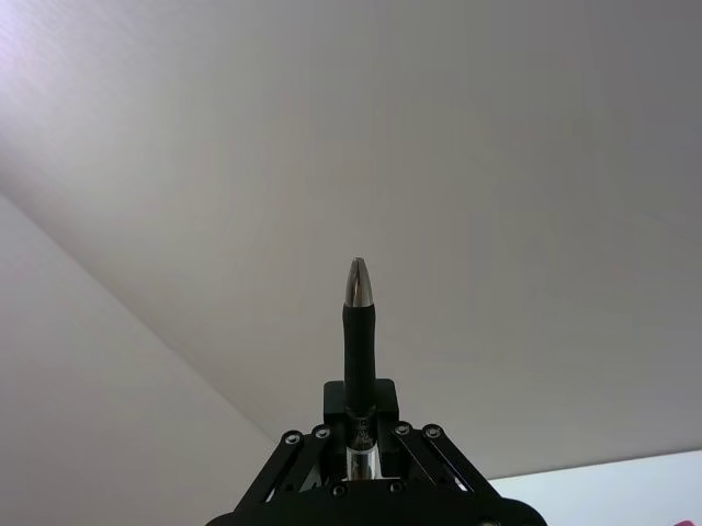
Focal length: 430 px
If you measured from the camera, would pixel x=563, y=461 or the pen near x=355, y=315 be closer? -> the pen near x=355, y=315
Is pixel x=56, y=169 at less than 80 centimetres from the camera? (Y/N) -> Y
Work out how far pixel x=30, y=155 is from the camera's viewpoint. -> about 60.5 centimetres
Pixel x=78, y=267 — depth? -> about 77.6 centimetres
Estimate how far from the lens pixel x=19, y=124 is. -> about 56.7 centimetres
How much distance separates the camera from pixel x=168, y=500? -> about 72.0 centimetres
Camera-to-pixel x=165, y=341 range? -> about 77.8 centimetres
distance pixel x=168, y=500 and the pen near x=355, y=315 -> about 75.5 centimetres
